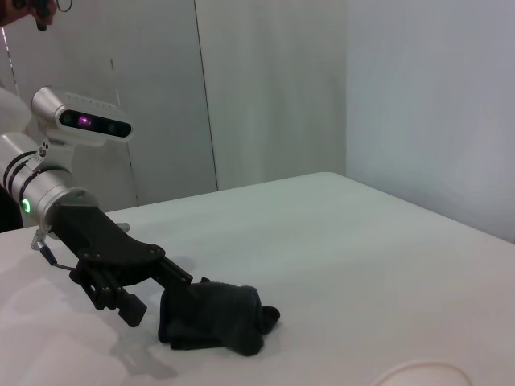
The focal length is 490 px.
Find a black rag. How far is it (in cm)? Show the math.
Location: (228, 317)
Edge pixels: (160, 310), (277, 321)
Apparent span = √((277 − 160)² + (321 − 310)²) = 118 px
True span ≈ 10.8 cm
Depth = focal length × true span ÷ apparent span = 490 × 10.8 ÷ 118 = 44.8 cm
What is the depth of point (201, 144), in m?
2.004
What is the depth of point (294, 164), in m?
1.307
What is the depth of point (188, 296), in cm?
43.4
